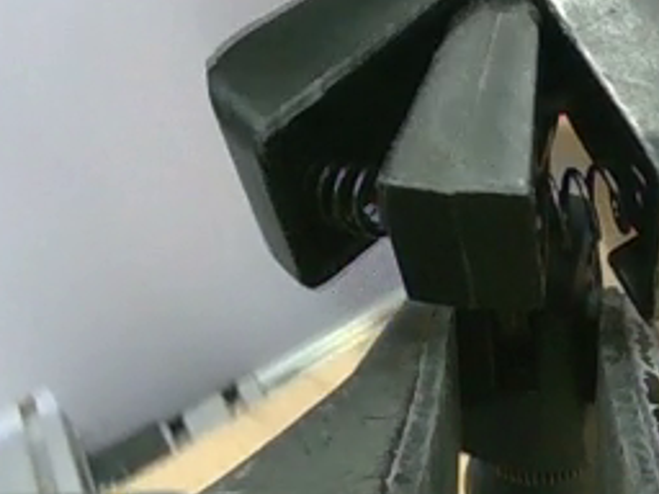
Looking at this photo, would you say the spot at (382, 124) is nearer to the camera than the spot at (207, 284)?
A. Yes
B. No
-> A. Yes
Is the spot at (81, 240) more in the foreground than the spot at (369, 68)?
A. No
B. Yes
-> A. No
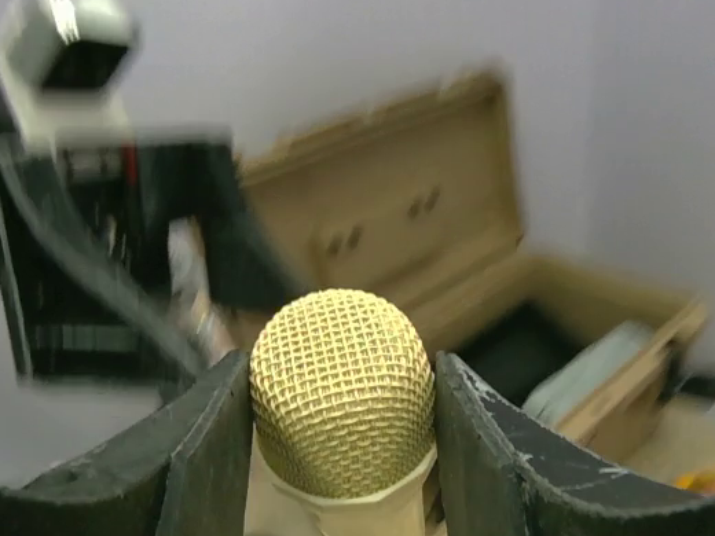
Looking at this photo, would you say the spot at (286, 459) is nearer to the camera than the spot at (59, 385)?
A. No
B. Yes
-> B. Yes
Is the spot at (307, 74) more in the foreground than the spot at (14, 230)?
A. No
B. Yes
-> A. No
